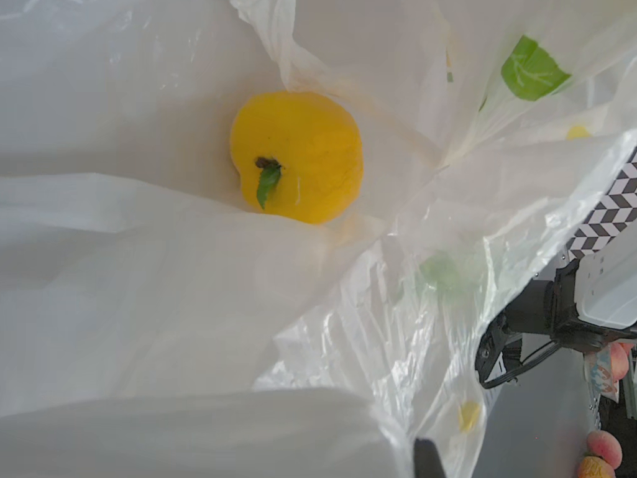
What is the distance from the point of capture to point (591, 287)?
1.189 ft

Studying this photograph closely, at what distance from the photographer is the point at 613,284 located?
326 mm

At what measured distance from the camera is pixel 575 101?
12.3cm

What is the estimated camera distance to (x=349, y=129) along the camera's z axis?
232 mm

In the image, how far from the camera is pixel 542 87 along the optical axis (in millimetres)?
127

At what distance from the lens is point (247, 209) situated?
10.29 inches

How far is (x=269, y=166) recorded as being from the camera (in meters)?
0.231

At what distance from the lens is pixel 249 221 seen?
0.839ft
